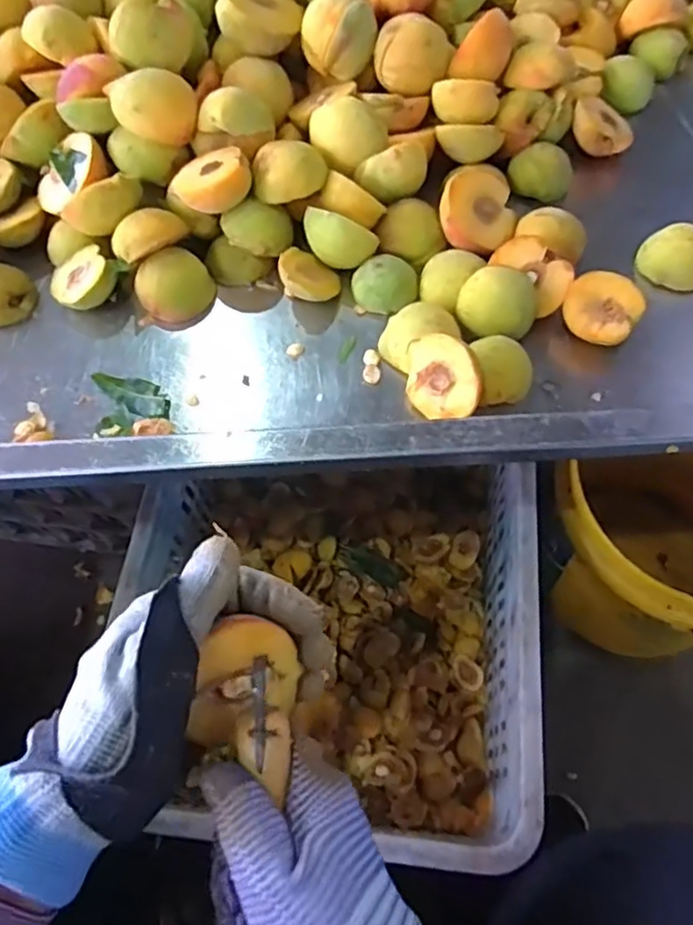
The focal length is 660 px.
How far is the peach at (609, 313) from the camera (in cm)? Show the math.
Opposite edges: (561, 307), (646, 307)
True size ~ 6.6 cm
Size in pixels = 646 - 561 = 85 px
Depth = focal length * true size / size in pixels = 660 * 6.6 / 85 = 51.2 cm
